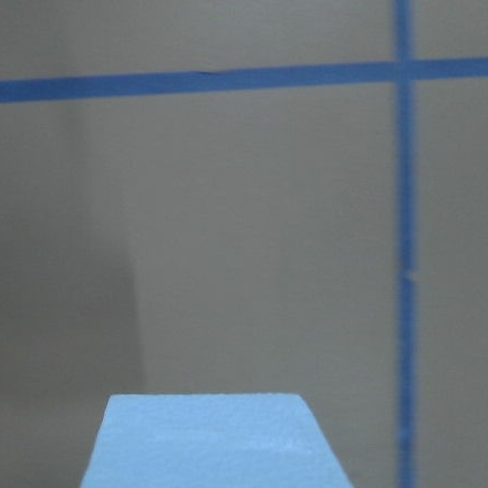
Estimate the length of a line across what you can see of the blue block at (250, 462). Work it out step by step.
True size ≈ 6.8 cm
Edges: (90, 462), (340, 462)
Size in pixels = 340 - 90 = 250 px
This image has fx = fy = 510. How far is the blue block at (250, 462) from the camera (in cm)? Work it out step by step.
Distance = focal length × true size / size in pixels = 510 × 6.8 / 250 = 13.9 cm
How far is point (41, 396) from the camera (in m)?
0.25
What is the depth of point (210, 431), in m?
0.15
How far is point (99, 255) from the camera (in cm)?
24.5
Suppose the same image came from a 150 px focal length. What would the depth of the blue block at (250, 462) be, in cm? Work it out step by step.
Distance = focal length × true size / size in pixels = 150 × 6.8 / 250 = 4.1 cm
